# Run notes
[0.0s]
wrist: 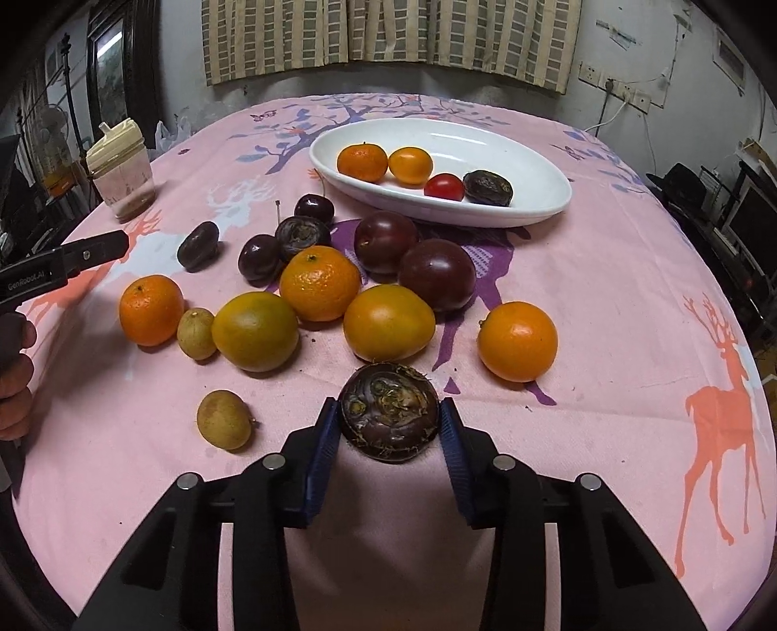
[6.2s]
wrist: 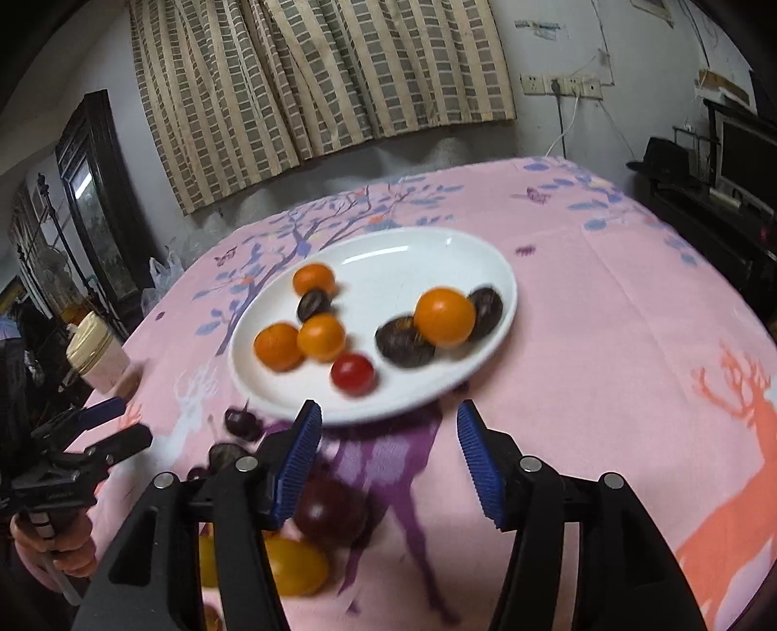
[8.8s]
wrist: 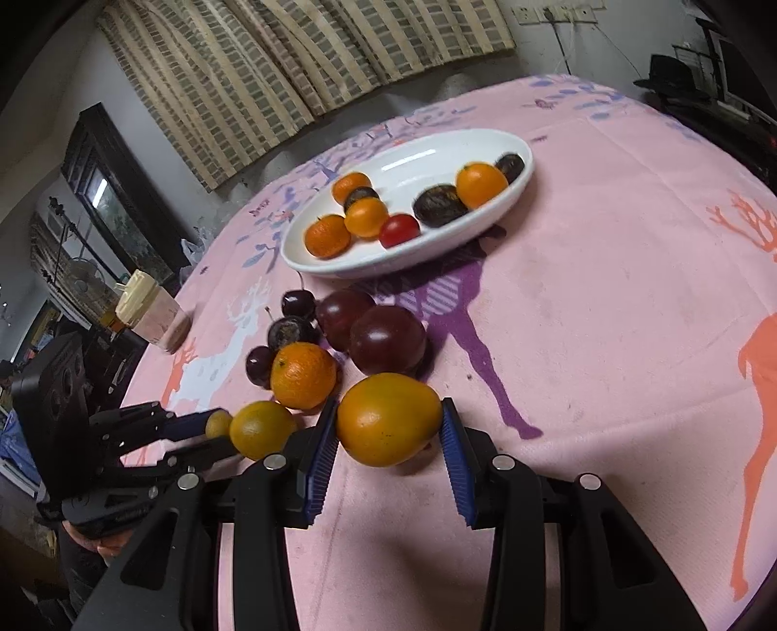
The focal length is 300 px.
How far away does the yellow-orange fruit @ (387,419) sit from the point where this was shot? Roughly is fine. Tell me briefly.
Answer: Around 10 centimetres.
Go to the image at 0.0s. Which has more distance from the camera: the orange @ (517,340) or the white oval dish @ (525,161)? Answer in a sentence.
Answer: My answer is the white oval dish.
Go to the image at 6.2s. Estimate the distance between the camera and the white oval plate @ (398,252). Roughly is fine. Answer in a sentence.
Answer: It's about 34 centimetres away.
